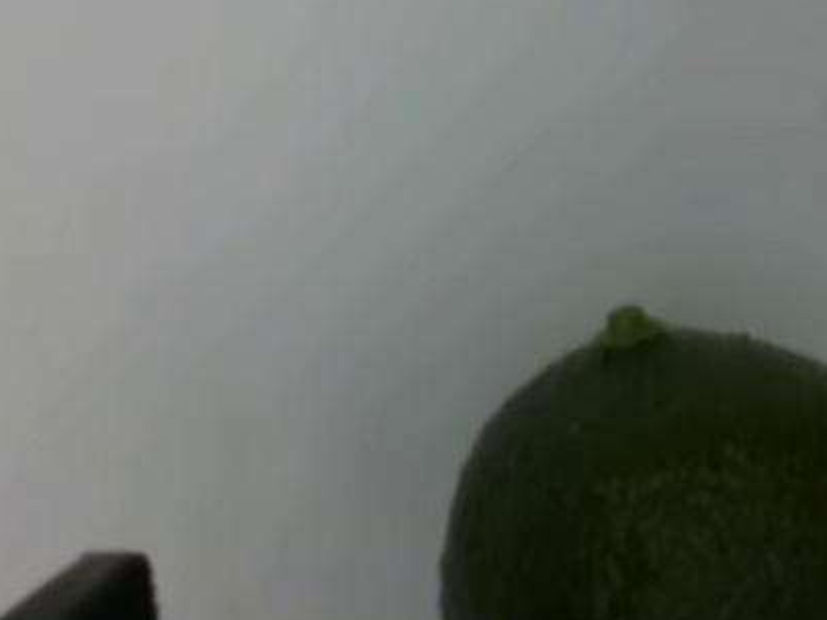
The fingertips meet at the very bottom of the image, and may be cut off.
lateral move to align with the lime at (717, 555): right 0.4 inches
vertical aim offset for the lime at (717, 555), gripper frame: up 0.6 inches
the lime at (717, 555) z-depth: 4.0 inches
